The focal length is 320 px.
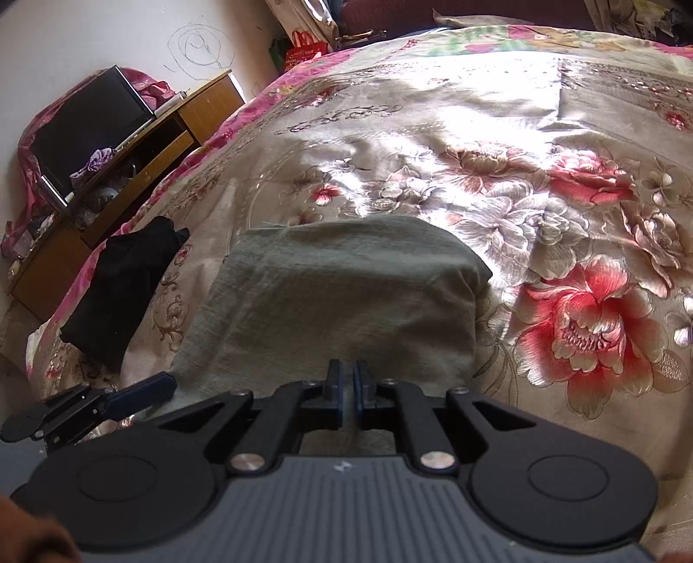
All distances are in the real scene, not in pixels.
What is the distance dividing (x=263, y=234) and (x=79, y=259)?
45.49 inches

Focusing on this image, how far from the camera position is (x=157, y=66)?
4.304 feet

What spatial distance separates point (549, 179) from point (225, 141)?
79.1 cm

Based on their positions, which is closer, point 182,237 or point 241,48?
point 182,237

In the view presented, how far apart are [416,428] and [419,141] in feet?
1.21

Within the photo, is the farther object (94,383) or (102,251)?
(102,251)

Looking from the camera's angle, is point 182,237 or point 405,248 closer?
point 405,248

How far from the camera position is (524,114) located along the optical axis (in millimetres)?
316

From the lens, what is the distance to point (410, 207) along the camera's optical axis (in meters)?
0.28

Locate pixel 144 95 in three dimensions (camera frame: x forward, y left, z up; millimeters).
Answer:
(1247, 1068, 1060)

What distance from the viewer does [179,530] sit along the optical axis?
0.03 m

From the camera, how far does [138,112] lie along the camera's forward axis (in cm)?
121.9

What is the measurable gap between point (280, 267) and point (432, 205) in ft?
0.51

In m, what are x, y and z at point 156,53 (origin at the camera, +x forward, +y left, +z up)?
(1.275, 1.106, 1.414)

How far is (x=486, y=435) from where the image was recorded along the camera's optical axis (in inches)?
2.37

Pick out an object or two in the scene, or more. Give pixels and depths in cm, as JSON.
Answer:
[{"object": "floral bedspread", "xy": [563, 182], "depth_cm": 23.4}]

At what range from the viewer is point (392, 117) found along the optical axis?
42.5 cm

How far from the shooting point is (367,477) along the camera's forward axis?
0.05 metres
